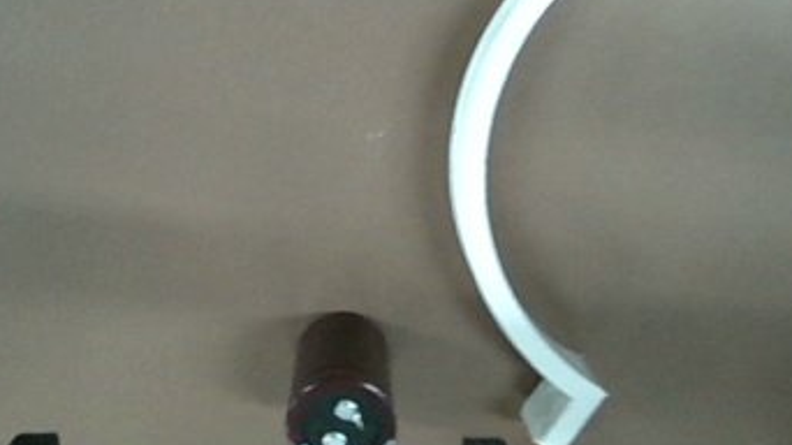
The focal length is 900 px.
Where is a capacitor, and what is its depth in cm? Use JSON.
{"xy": [341, 411], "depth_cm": 24.0}
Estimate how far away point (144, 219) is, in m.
0.279
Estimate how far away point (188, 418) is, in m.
0.295
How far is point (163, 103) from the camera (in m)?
0.271
